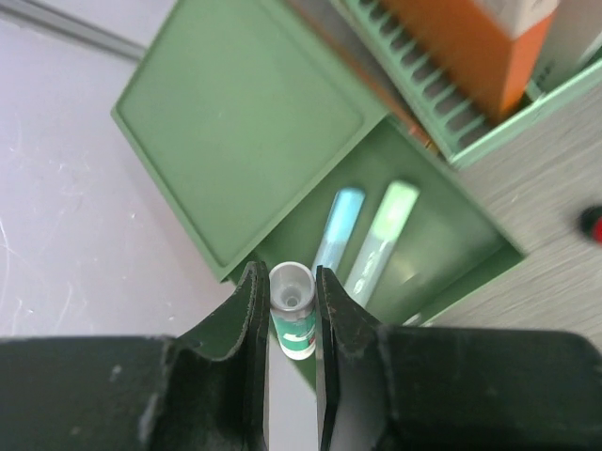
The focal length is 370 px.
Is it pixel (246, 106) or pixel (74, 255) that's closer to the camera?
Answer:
Looking at pixel (246, 106) and pixel (74, 255), the camera sits closer to pixel (246, 106).
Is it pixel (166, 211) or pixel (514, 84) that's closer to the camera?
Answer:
Looking at pixel (166, 211) and pixel (514, 84), the camera sits closer to pixel (514, 84).
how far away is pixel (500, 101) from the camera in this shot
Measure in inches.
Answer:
Pixel (500, 101) is at a depth of 11.5 inches.
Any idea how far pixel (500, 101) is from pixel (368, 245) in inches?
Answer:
Straight-line distance, pixel (500, 101) to pixel (368, 245): 6.2 inches.
